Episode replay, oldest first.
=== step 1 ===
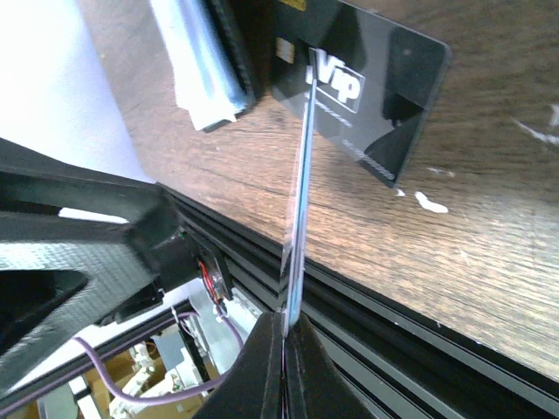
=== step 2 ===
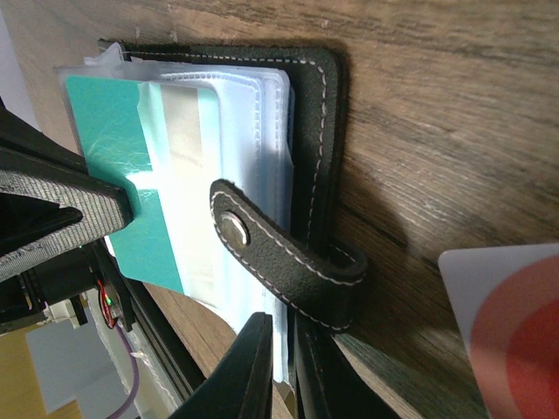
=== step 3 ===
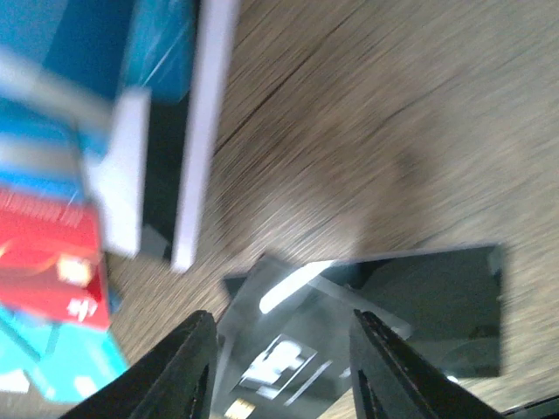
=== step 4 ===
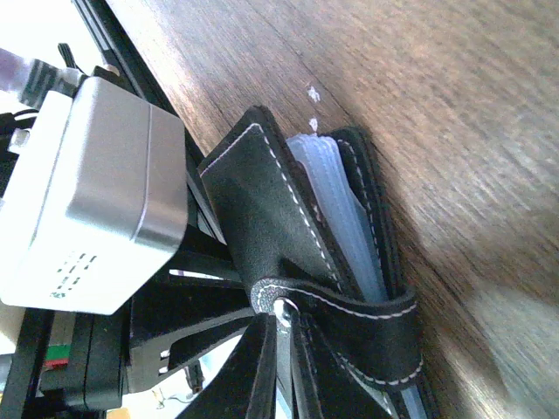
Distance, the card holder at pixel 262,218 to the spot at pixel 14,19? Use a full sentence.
From the card holder at pixel 262,218 to the spot at pixel 14,19 it is 543 millimeters.
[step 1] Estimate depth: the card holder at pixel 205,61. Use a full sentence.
The card holder at pixel 205,61 appears at a camera distance of 192 millimeters.
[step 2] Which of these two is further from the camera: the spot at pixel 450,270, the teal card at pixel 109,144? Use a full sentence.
Between the spot at pixel 450,270 and the teal card at pixel 109,144, the one lying at greater depth is the teal card at pixel 109,144.
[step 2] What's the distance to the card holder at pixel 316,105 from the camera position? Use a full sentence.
The distance from the camera to the card holder at pixel 316,105 is 71 millimeters.
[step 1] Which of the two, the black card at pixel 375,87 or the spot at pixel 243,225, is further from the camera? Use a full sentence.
Comparing the black card at pixel 375,87 with the spot at pixel 243,225, the object at greater depth is the spot at pixel 243,225.
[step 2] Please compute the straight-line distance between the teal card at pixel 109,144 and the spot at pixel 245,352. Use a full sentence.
The straight-line distance between the teal card at pixel 109,144 and the spot at pixel 245,352 is 85 millimeters.
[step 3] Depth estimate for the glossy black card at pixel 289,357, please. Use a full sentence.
The z-distance from the camera to the glossy black card at pixel 289,357 is 124 millimeters.
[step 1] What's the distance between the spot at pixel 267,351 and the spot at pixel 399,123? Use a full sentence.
The spot at pixel 267,351 and the spot at pixel 399,123 sit about 87 millimeters from each other.
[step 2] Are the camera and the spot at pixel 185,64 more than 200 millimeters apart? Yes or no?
No
